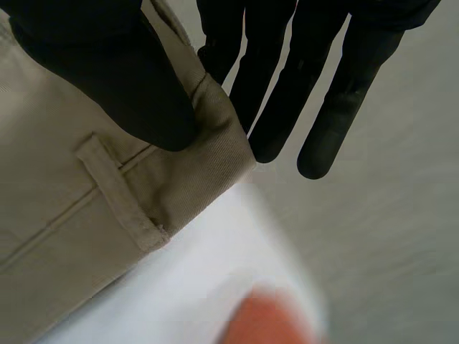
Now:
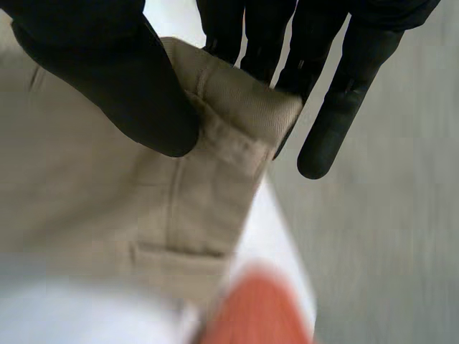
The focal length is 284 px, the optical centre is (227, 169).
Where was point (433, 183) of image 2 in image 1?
[393, 195]
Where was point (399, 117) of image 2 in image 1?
[351, 140]
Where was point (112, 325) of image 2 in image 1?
out of view
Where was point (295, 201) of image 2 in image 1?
[274, 232]
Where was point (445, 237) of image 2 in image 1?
[415, 243]
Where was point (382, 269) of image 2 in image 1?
[366, 282]
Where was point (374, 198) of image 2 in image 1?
[344, 217]
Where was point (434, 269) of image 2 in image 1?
[412, 273]
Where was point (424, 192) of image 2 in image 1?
[387, 205]
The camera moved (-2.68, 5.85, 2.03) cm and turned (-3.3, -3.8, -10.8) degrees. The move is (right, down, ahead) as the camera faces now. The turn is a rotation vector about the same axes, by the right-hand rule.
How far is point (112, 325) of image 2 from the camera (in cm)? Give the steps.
Same point in image 1: out of view, so can't triangulate
Estimated depth ≈ 20.5 cm
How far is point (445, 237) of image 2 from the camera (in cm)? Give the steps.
Same point in image 1: (415, 243)
Lens distortion: small
Corrected for the turn = (415, 243) rotated by (3.3, 3.8, 10.8) degrees = (423, 265)
Disparity in y = 265 - 237 = 28 px
Pixels from centre = 265 - 169 = 96 px
Depth = (focal length × move down - pixels from centre × move ahead) / disparity = (284 × 5.85 - 96 × 2.03) / 28 = (1661.4 - 194.88) / 28 = 1466.52 / 28 = 52.4 cm
